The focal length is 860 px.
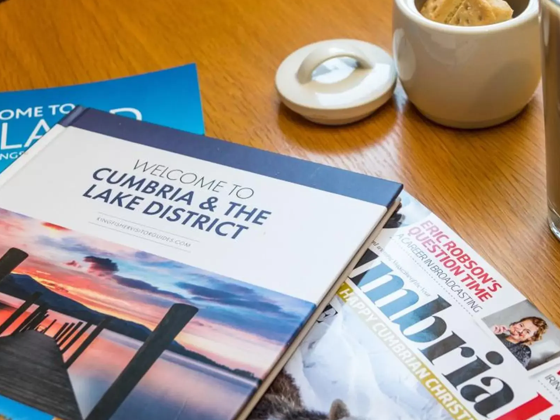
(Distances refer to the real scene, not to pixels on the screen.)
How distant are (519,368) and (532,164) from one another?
7.4 inches

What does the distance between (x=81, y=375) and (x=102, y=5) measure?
443 millimetres

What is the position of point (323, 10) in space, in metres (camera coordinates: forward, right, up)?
(0.76, 0.04, 0.18)

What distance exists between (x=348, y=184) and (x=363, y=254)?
49mm

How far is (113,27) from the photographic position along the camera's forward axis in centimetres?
76

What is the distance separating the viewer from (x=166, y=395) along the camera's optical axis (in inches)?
17.0

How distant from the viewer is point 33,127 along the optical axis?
0.66 metres

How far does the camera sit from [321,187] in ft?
1.79

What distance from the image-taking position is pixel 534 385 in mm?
444

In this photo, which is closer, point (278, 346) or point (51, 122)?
point (278, 346)

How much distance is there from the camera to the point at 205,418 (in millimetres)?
420

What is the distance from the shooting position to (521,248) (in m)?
0.53

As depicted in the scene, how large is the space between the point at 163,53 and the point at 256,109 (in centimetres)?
12

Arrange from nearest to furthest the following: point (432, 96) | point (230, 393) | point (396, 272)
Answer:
point (230, 393)
point (396, 272)
point (432, 96)

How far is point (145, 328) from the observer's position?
0.47 meters

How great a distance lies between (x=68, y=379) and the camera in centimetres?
44

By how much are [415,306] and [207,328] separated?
0.12 metres

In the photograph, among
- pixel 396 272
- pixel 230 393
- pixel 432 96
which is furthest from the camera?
pixel 432 96

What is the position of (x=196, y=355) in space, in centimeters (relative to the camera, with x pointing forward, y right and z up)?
(45, -4, -8)

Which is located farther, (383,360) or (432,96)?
(432,96)

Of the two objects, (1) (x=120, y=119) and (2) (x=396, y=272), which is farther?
(1) (x=120, y=119)

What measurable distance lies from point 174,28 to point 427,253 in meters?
0.35

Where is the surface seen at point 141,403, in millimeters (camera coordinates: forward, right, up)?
(428, -68, -95)
